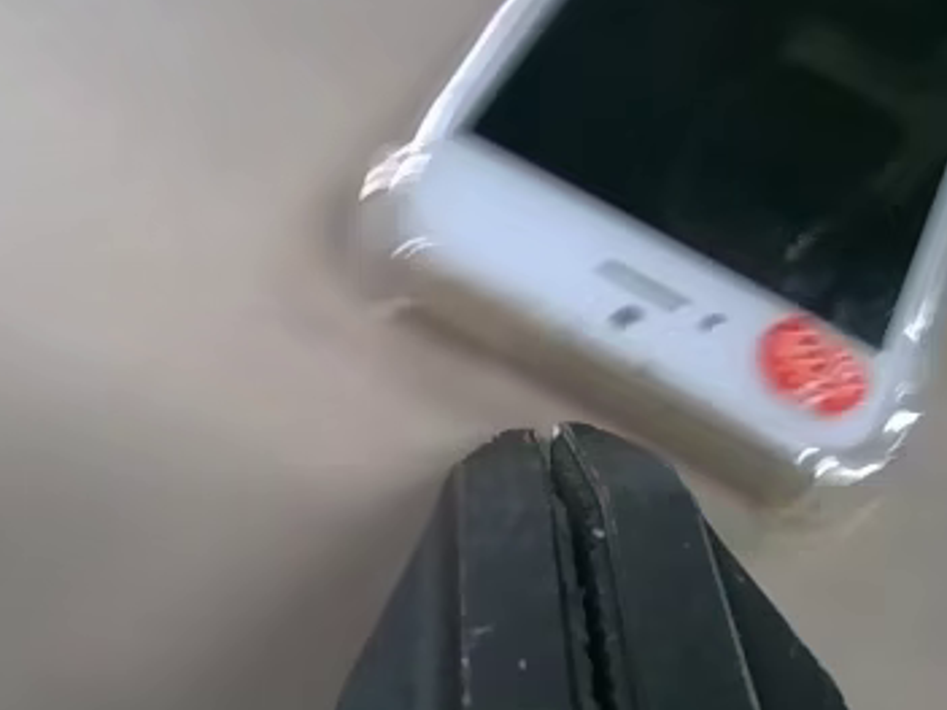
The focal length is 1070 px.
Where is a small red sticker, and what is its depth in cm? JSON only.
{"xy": [813, 360], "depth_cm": 11.0}
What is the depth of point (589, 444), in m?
0.096
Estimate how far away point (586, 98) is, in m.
0.121
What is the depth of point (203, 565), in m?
0.093
